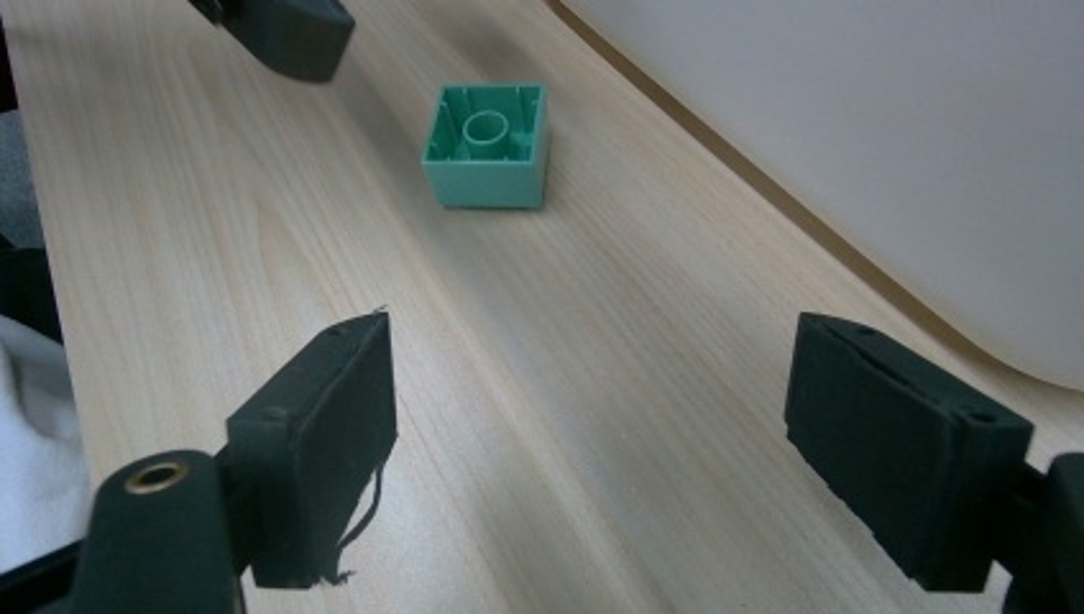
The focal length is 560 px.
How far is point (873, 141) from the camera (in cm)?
11.8
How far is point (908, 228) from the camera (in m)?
0.123
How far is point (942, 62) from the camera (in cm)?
9.7
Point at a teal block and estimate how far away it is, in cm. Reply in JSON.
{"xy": [487, 147], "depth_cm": 15.7}
